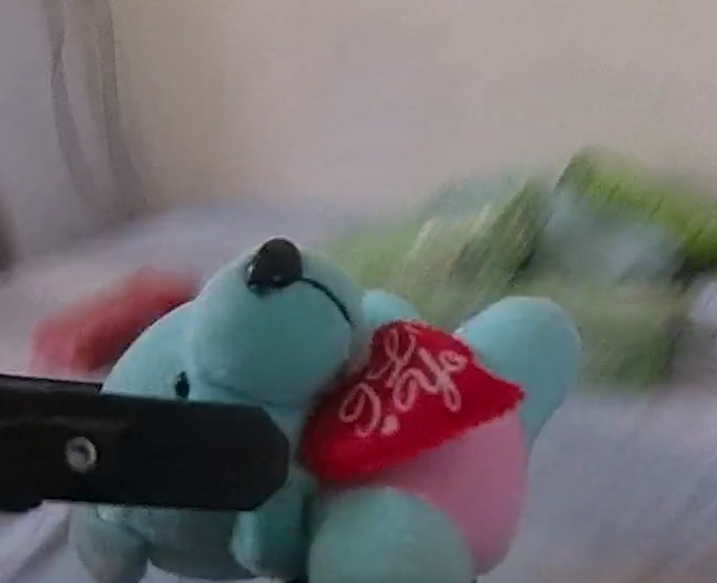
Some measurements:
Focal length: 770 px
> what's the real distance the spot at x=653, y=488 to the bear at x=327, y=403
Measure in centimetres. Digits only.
13.6
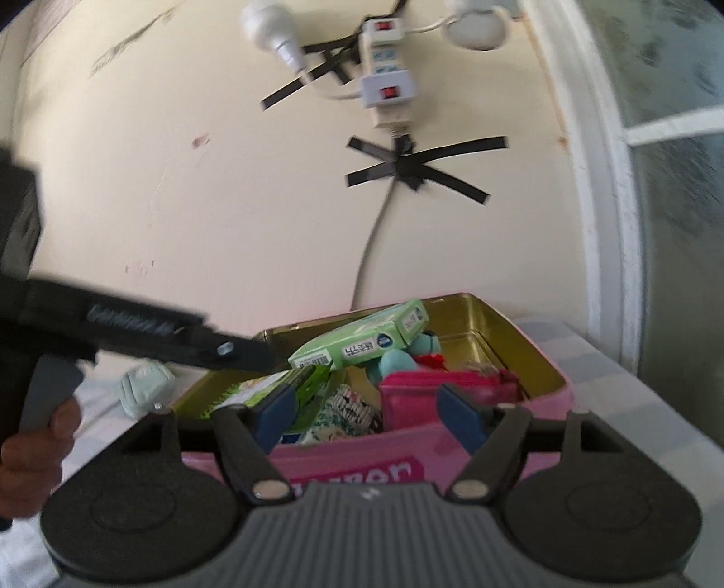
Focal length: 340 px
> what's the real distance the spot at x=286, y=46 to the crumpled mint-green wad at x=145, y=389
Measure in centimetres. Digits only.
50.8
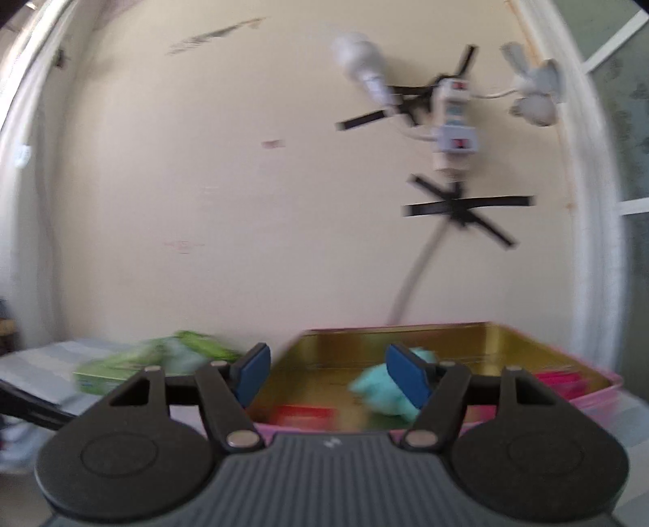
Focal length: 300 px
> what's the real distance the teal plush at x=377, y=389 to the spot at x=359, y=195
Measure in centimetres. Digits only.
29.9
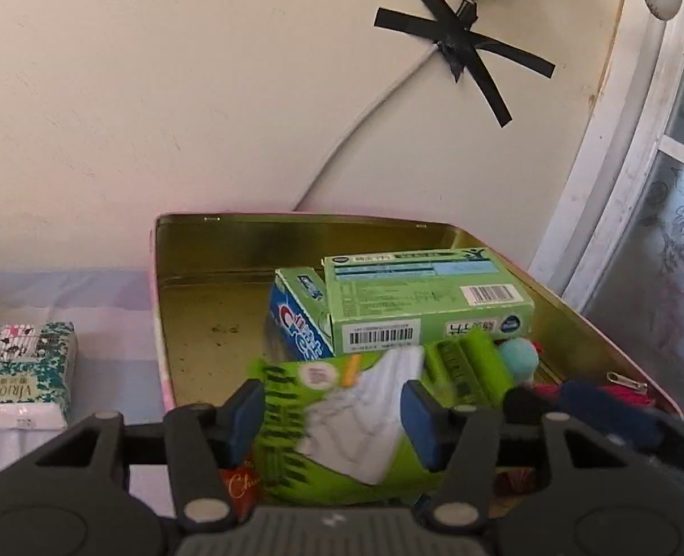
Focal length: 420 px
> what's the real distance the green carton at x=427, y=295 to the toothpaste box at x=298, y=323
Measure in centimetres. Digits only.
8.7
